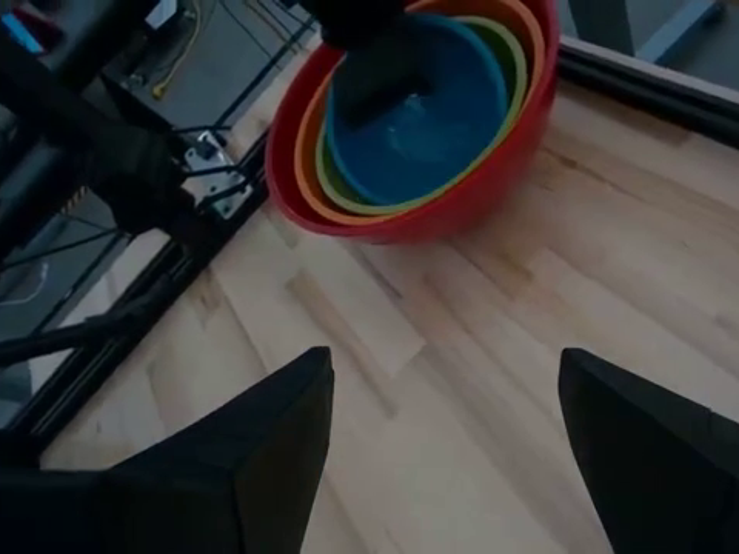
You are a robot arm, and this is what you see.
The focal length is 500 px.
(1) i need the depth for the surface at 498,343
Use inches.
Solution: 14.7
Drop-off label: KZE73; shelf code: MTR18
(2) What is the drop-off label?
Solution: KZE73
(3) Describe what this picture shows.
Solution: A wrist camera looks past two dark gripper fingers at a wooden tabletop with a nested stack of colourful bowls near its edge and black robot hardware around it.
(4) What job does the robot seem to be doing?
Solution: Nesting or unstacking items.
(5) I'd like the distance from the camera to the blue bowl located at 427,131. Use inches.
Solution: 17.5
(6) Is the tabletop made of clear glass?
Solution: No, it looks like light wood.
